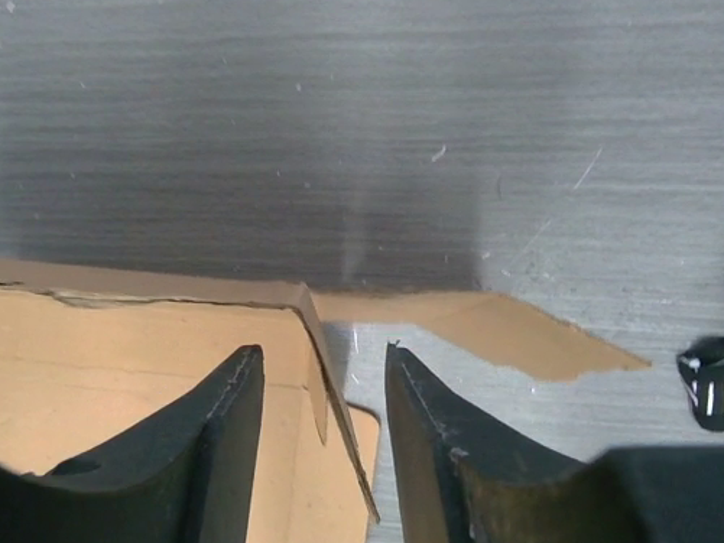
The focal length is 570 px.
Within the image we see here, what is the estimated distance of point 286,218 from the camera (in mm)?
386

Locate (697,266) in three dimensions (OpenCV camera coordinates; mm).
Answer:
(209, -3, 366)

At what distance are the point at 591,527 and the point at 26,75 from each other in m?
0.461

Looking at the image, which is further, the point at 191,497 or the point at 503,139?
the point at 503,139

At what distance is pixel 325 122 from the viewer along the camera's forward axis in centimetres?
37.5

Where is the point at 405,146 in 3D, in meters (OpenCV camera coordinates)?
(0.028, -0.081, 0.373)

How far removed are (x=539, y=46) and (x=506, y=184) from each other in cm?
8.5

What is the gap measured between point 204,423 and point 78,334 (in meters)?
0.371

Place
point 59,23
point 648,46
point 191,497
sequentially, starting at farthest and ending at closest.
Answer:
point 59,23
point 648,46
point 191,497

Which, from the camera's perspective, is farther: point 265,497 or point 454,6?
point 265,497

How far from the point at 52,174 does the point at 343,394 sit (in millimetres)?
263

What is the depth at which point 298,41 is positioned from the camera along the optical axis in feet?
1.215

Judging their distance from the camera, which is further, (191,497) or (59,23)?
(59,23)

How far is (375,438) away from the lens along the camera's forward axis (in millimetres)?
400

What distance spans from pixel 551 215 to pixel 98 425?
1.176ft

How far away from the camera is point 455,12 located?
359 millimetres

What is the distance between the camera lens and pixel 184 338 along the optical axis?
40.1 cm

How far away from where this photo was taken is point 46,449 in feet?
1.390

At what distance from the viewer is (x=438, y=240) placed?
37.8cm

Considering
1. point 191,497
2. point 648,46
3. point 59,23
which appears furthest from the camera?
point 59,23

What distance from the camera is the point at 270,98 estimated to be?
37.7cm

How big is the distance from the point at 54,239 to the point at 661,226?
41.4cm

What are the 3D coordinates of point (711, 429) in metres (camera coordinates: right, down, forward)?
(0.219, 0.100, 0.365)
